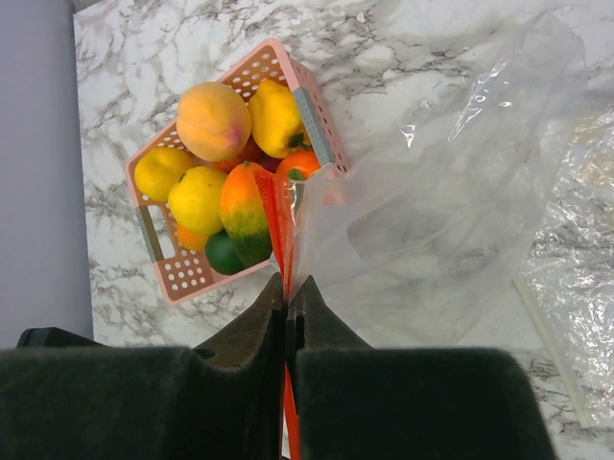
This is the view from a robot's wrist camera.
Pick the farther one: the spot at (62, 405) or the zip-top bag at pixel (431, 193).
the zip-top bag at pixel (431, 193)
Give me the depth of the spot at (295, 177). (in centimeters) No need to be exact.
40 centimeters
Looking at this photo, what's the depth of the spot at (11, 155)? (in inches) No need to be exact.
26 inches
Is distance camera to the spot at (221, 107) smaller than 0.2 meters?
nope
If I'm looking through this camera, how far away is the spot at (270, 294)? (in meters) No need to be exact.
0.11 meters
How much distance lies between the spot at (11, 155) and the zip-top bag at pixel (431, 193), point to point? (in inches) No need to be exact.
28 inches
